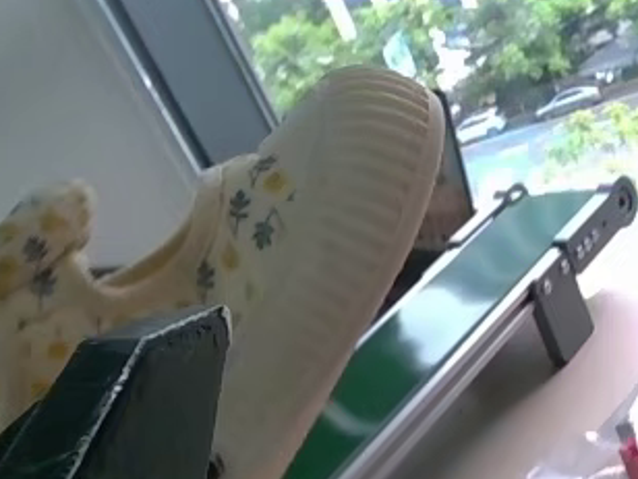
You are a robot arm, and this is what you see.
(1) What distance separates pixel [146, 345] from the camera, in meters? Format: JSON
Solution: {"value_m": 0.080}
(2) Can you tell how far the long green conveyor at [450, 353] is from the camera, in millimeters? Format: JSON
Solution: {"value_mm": 478}
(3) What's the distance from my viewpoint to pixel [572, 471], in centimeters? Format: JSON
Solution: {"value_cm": 41.6}
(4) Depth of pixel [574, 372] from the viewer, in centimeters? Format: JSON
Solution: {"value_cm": 50.4}
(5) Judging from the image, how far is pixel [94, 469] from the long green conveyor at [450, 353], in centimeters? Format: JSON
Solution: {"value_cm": 42.7}
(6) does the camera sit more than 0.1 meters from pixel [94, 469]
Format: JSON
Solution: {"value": false}
